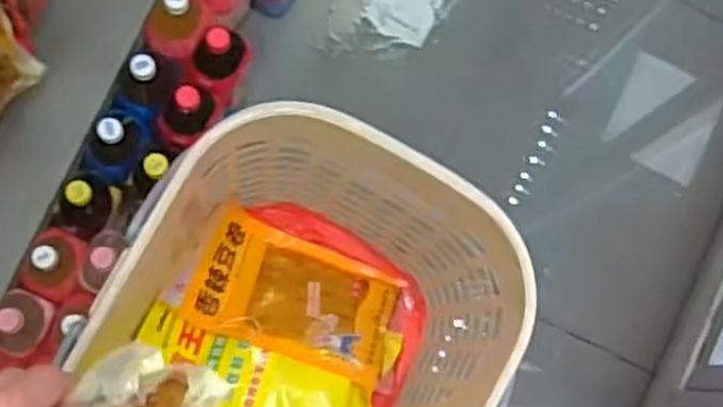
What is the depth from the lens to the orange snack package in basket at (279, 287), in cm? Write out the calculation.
Opposite edges: (191, 272), (395, 350)
Actual span across the line of sight: about 21.4 cm
Span in pixels = sqrt((395 - 191)^2 + (350 - 272)^2) = 218 px
Focal length: about 830 px
Depth = focal length * actual span / span in pixels = 830 * 21.4 / 218 = 81.5 cm
